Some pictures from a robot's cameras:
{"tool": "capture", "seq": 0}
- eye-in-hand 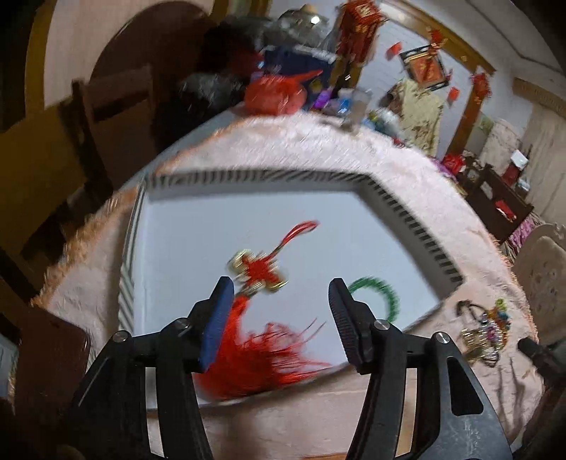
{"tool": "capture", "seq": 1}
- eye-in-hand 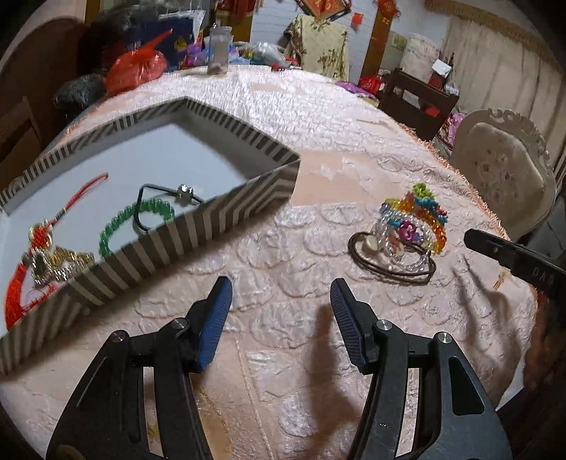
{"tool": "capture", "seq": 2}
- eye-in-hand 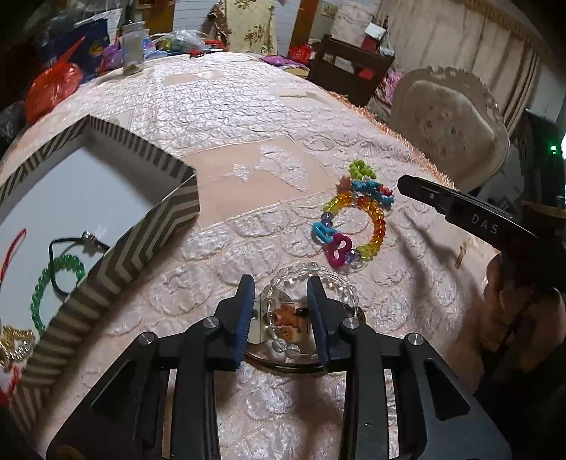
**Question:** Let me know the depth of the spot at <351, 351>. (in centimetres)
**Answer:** 6.7 centimeters

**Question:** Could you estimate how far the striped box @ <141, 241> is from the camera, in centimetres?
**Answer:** 10.7 centimeters

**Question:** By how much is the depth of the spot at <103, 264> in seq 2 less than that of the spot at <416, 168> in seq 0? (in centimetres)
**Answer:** 51.8 centimeters

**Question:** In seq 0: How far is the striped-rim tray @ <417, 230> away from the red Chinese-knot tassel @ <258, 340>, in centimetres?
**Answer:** 25.0 centimeters

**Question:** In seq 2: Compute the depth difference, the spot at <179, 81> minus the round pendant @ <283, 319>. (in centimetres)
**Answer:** 23.4 centimeters

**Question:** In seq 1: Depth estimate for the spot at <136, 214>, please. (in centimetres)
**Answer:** 14.6 centimeters

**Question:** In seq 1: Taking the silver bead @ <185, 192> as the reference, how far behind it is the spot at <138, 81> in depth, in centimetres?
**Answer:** 27.5 centimeters

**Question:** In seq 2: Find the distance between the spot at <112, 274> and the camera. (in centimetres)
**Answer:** 9.2 centimeters

